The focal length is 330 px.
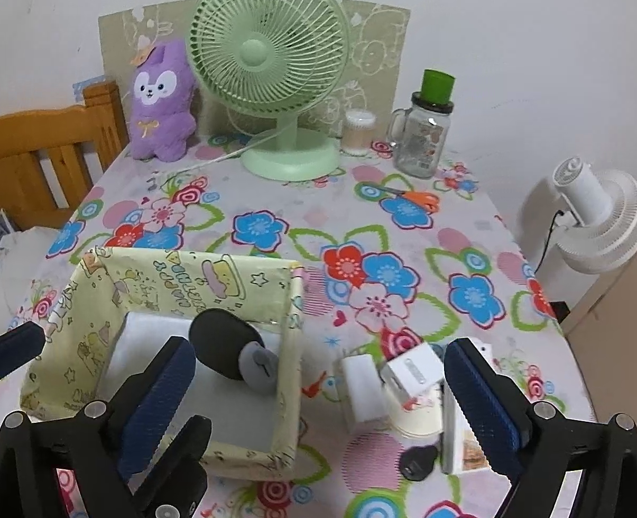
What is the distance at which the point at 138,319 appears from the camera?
11.63 inches

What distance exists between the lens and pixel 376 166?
55.7 cm

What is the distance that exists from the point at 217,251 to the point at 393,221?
24.3 cm

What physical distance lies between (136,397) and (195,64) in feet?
1.436

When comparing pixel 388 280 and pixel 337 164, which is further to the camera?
pixel 337 164

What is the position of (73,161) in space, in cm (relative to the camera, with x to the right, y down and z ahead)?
(-57.1, -22.2, 57.7)

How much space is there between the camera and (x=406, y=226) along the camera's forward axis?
44.5 centimetres

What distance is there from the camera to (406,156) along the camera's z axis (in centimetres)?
52.5

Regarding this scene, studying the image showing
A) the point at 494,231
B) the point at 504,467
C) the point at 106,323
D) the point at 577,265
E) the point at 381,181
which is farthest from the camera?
the point at 577,265

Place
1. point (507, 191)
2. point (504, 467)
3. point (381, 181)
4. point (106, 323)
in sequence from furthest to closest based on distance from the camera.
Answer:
1. point (507, 191)
2. point (381, 181)
3. point (106, 323)
4. point (504, 467)

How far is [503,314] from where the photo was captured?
1.144ft

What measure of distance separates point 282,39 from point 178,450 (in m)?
0.389

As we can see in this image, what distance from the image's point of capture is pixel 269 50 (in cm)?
32.1

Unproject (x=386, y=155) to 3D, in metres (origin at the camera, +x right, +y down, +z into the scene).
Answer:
(0.131, -0.197, 0.592)

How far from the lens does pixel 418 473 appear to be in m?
0.222

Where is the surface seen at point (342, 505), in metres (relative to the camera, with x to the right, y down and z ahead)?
(0.019, 0.196, 0.205)

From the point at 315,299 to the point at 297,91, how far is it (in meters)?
0.255

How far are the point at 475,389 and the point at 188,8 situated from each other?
65.3cm

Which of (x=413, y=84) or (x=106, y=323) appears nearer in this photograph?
(x=106, y=323)

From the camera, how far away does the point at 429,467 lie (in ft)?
0.742

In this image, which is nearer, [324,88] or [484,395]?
[484,395]

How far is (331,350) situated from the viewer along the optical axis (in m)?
0.307

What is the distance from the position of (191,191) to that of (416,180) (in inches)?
14.83
